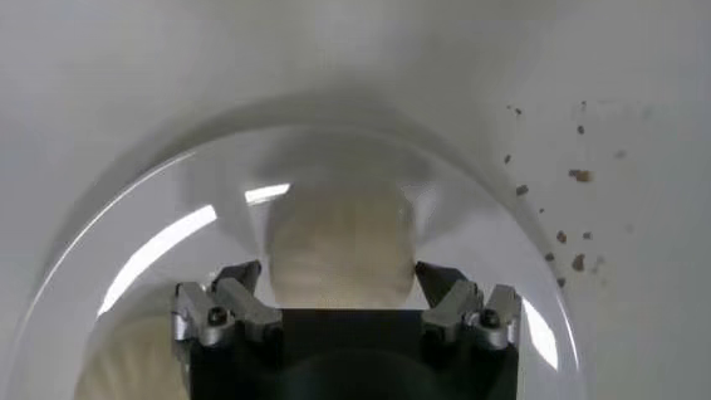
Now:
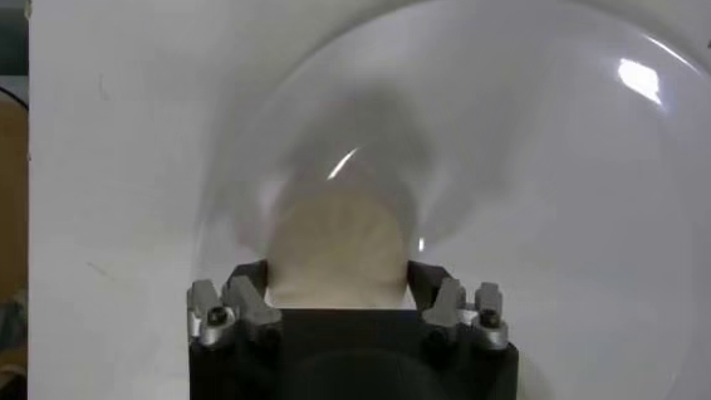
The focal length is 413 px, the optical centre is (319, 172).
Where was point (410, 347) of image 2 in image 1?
on the gripper
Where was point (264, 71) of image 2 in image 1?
[93, 184]
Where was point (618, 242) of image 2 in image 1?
hidden
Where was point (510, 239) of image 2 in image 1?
hidden
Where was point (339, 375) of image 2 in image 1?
on the gripper
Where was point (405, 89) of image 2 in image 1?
[231, 203]
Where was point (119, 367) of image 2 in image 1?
out of view
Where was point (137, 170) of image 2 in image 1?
out of view
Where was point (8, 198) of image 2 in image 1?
out of view
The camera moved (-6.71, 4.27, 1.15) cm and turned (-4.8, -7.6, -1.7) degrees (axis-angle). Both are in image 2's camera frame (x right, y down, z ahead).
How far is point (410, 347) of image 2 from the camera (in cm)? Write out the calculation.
Same point in image 1: it moves with the camera, so can't triangulate
Depth ≈ 14.5 cm
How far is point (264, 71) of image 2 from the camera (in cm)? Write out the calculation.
Same point in image 1: (93, 184)
Lens distortion: small
Without the rotation = (93, 184) rotated by (4.8, 7.6, 1.7) degrees = (160, 144)
Disparity in x = 160 − 264 = -104 px
Pixels from centre = 160 − 319 = -159 px
Depth = (focal length × move right − pixels from centre × move ahead) ÷ disparity = (413 × (-6.71) − (-159) × 1.15) ÷ (-104) = (-2771.23 − (-182.85)) ÷ (-104) = -2588.38 ÷ (-104) = 24.9 cm
